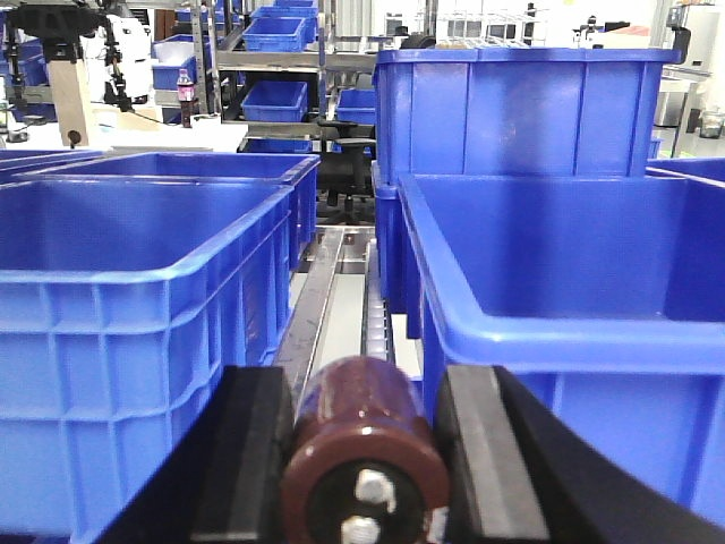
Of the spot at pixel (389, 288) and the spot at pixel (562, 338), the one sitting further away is the spot at pixel (389, 288).
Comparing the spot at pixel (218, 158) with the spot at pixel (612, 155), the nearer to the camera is the spot at pixel (612, 155).
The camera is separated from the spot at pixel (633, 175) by 673 millimetres.
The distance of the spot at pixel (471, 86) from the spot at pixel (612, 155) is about 186 millimetres.
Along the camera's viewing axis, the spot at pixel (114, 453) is 311 millimetres out.
